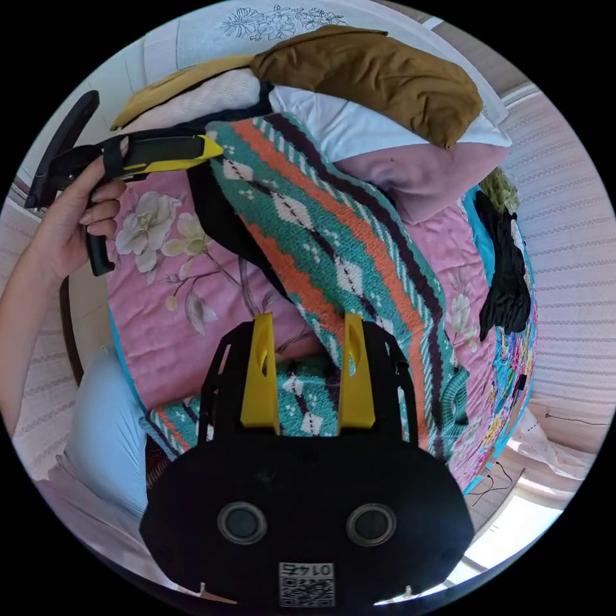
Under 0.4 m from the camera, the spot at (410, 165)?
Options: Yes | No
Answer: Yes
How far does the camera sit from the spot at (442, 223)?
Options: 0.32 m | 0.59 m
Answer: 0.32 m
Which lies at the greater depth: the spot at (181, 347) or the spot at (353, 389)?
Options: the spot at (353, 389) | the spot at (181, 347)
Answer: the spot at (181, 347)
What's the as-the-crow-flies distance from the spot at (289, 316) to the spot at (442, 223)?
Options: 0.41 m | 0.86 m
Answer: 0.41 m
Depth estimate for the spot at (171, 274), please.
Options: 0.20 m | 0.12 m | 0.05 m | 0.08 m
Answer: 0.20 m
How far is the spot at (172, 322) from where the picture was taken?
Options: 0.21 m | 0.34 m | 0.56 m | 0.93 m
Answer: 0.21 m
What's the camera depth reading for the spot at (289, 316)?
Options: 0.24 m | 0.36 m
Answer: 0.24 m
